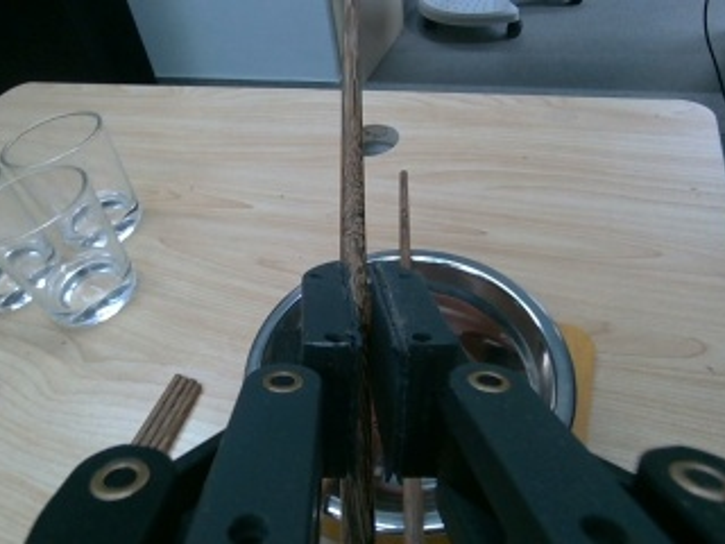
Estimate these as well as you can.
The distance from the camera to the steel bowl at (517, 307) comes out to 0.227 m.
The worktop at (538, 159) lies at roughly 0.377 m from the camera.
The distance from the camera to the spot at (159, 78) is 1.808 m.
The real-world distance between the spot at (701, 406) and the steel bowl at (517, 307) is approximately 0.096 m.
